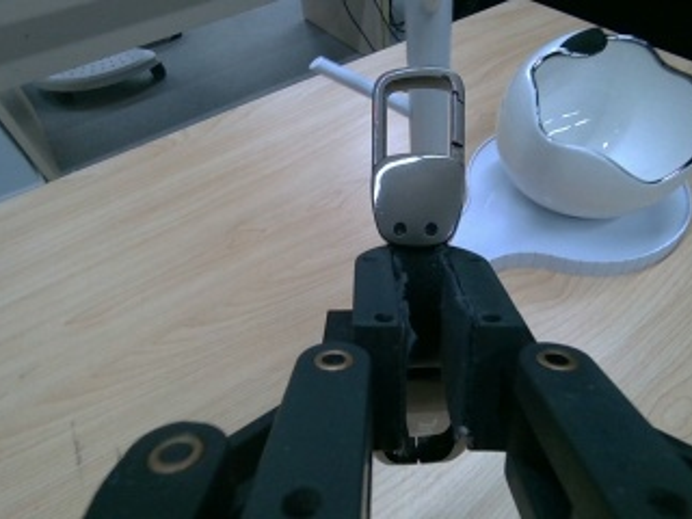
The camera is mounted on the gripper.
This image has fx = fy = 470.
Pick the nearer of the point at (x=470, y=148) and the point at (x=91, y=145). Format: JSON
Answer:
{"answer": "point at (x=470, y=148)"}
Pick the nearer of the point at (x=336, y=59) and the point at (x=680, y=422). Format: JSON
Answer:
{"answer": "point at (x=680, y=422)"}
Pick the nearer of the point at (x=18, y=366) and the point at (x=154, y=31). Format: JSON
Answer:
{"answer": "point at (x=18, y=366)"}
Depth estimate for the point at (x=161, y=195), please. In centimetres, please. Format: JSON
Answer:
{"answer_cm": 42.3}
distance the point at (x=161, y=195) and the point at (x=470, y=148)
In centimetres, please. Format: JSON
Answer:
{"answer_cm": 28.1}
